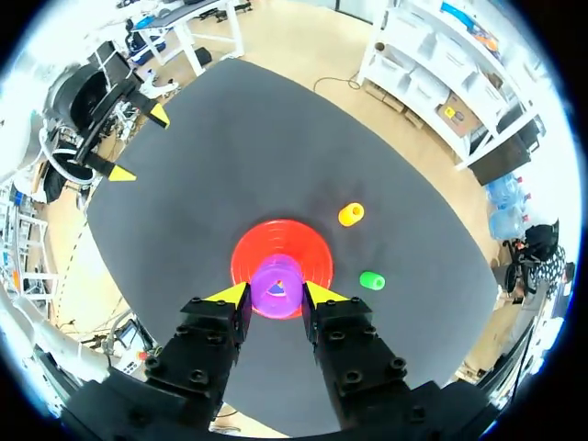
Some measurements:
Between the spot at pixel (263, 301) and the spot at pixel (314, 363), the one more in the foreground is the spot at pixel (263, 301).
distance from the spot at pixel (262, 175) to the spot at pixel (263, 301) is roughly 11.4 in
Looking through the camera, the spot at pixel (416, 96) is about 37.0 in away.
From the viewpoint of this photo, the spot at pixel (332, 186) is 13.8 in away.
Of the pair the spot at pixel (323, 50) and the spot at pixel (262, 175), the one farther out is the spot at pixel (323, 50).
